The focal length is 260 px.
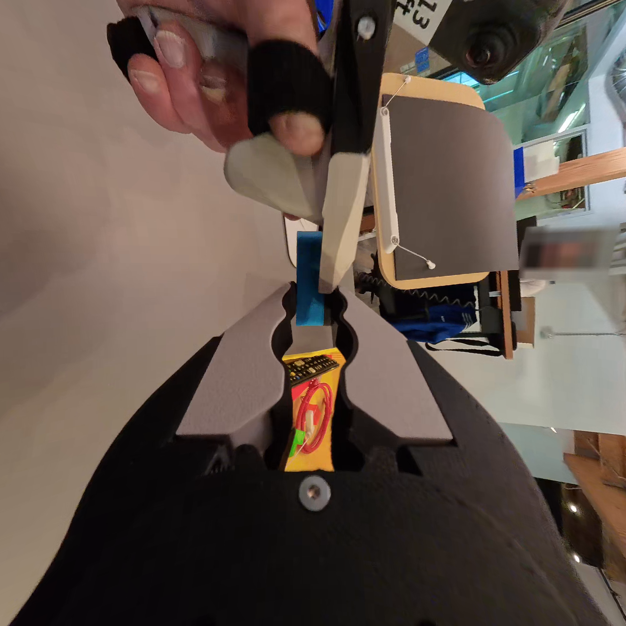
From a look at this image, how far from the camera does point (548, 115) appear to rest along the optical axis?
3.829m

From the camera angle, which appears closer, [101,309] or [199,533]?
[199,533]

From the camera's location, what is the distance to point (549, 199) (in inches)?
140.44

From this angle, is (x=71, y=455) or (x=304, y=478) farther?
(x=71, y=455)

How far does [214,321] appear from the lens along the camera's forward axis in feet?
1.014

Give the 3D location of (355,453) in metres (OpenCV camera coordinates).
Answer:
(0.073, 0.242, 0.452)

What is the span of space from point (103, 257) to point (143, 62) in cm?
15.4

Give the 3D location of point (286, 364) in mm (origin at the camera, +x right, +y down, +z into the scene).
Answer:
(-41, 79, 407)

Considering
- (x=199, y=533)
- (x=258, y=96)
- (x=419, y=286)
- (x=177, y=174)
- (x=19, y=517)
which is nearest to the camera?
(x=199, y=533)

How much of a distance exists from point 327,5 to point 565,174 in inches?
102.73

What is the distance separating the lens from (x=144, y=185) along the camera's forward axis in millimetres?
249

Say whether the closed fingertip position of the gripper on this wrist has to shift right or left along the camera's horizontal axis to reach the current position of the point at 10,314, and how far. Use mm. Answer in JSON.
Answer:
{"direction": "left", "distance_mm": 193}

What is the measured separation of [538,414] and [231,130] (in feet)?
17.381

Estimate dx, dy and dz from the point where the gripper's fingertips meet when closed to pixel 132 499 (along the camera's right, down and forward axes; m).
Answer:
(-0.036, 0.052, -0.101)

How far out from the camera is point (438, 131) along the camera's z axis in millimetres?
435

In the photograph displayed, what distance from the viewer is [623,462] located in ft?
14.270

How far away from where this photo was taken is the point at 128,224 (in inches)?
9.22

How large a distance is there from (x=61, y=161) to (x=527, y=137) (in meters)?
5.717

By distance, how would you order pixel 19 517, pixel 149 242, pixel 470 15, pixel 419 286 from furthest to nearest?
pixel 419 286
pixel 149 242
pixel 19 517
pixel 470 15

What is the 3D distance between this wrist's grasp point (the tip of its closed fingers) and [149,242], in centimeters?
19.1

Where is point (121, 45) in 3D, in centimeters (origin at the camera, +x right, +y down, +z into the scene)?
(-8.6, -12.0, 11.8)

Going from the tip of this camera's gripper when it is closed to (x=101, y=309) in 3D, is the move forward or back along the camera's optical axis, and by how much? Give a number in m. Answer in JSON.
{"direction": "forward", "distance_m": 0.059}

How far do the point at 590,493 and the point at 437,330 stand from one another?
563.2cm

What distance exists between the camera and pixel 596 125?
9.569 ft

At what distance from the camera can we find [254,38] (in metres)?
0.097

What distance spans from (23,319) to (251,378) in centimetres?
19.6

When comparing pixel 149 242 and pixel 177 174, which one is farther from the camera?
pixel 177 174
